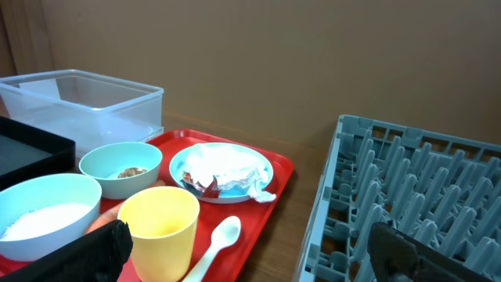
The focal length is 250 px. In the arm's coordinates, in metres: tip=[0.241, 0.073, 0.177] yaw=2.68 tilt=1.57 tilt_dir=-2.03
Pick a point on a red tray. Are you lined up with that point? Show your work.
Red tray: pixel (253, 212)
Going straight down, the gripper lands: below the image
Gap right in the image ~ 0.027 m
Gap up in the image ~ 0.232 m
Image right, in the arm's axes = (cos(yaw), sin(yaw)) = (cos(2.68), sin(2.68)) = (-0.895, 0.445)
Image up, in the arm's axes = (-sin(yaw), cos(yaw)) = (-0.445, -0.895)
Move = gap right * image right + gap up * image up = 0.027 * (-0.895, 0.445) + 0.232 * (-0.445, -0.895) = (-0.127, -0.196) m
Goal = tip + move = (0.241, 0.073) + (-0.127, -0.196) = (0.114, -0.123) m
Distance to move = sqrt((-0.127)**2 + (-0.196)**2) = 0.234 m
Lined up (within 0.02 m)? 0.234 >= 0.02, so no
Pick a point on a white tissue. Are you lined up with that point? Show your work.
White tissue: pixel (232, 175)
Going straight down, the gripper lands: below the image
Gap right in the image ~ -0.010 m
Gap up in the image ~ 0.263 m
Image right, in the arm's axes = (cos(yaw), sin(yaw)) = (cos(2.68), sin(2.68)) = (-0.895, 0.445)
Image up, in the arm's axes = (-sin(yaw), cos(yaw)) = (-0.445, -0.895)
Move = gap right * image right + gap up * image up = -0.010 * (-0.895, 0.445) + 0.263 * (-0.445, -0.895) = (-0.108, -0.240) m
Goal = tip + move = (0.241, 0.073) + (-0.108, -0.240) = (0.133, -0.167) m
Distance to move = sqrt((-0.108)**2 + (-0.240)**2) = 0.263 m
Lined up (within 0.02 m)? 0.263 >= 0.02, so no
